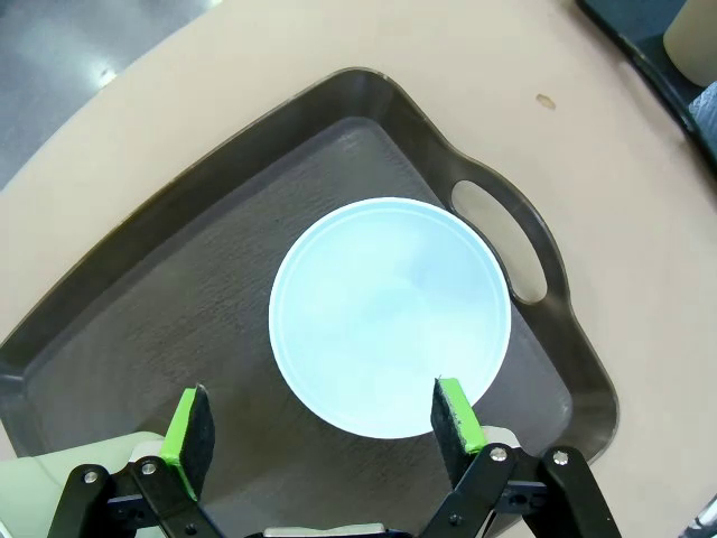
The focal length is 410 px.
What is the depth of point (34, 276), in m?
0.263
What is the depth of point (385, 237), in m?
0.193
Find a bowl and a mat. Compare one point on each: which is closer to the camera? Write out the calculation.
Bowl: at (391, 315), depth ≈ 19.1 cm
Mat: at (169, 325), depth ≈ 24.5 cm
Comparison: 19.1 < 24.5
Answer: bowl
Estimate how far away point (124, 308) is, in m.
0.249
